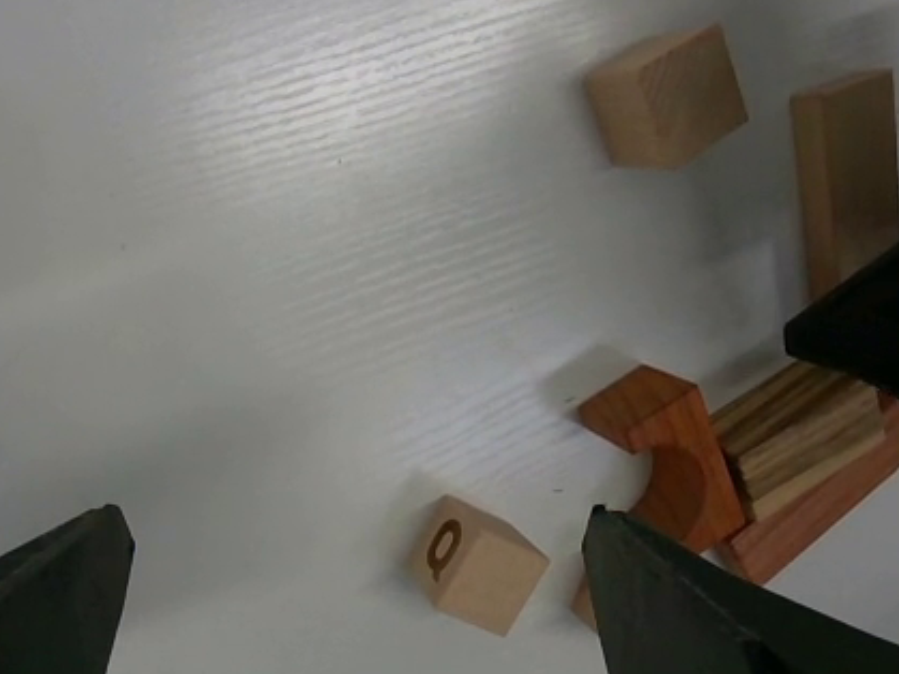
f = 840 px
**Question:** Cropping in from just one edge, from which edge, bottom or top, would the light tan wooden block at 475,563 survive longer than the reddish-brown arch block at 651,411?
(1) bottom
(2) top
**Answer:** (2) top

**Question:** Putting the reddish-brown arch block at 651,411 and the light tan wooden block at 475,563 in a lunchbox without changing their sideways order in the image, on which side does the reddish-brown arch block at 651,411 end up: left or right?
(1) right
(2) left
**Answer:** (1) right

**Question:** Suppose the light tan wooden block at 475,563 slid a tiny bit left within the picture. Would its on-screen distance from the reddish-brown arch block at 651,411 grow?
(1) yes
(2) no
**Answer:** (1) yes

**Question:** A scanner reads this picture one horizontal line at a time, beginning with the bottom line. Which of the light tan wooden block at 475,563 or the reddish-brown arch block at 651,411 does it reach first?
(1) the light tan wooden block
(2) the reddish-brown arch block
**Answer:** (1) the light tan wooden block

